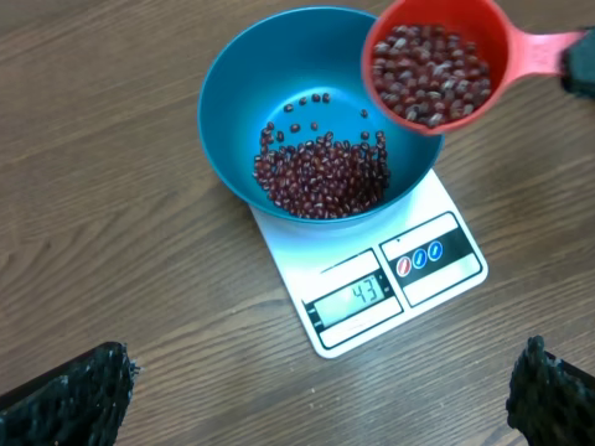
### The white scale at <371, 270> is on the left or the right of the end effector?
Right.

### Give the horizontal offset in the image from the fingertips to the scoop at <520, 53>.
80 mm right.

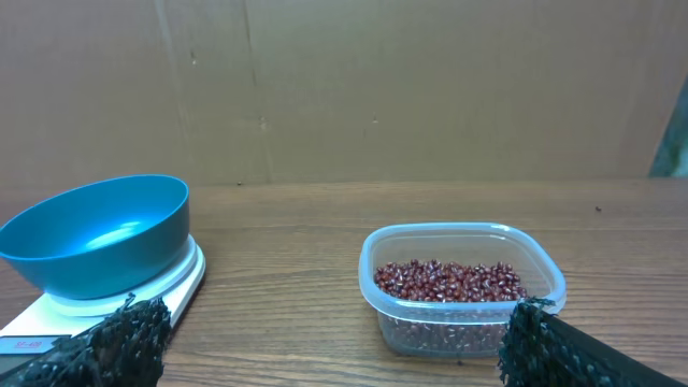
### The white scale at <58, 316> is on the left or the right of the end effector?
Left.

### Give the horizontal offset in the image from the fingertips to the blue bowl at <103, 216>.
288 mm left.

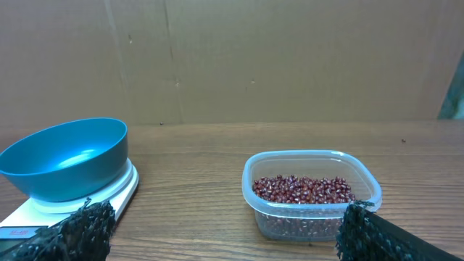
### The blue bowl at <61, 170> is on the left or the right of the end effector?
Left.

### Give the horizontal offset in the image from the fingertips to the white scale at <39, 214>.
271 mm left.

